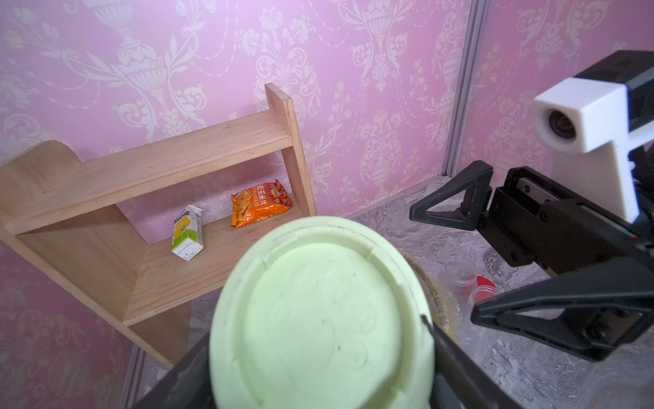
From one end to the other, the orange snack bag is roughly 13cm.
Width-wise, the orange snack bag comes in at 8cm.
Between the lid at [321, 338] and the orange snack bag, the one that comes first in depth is the lid.
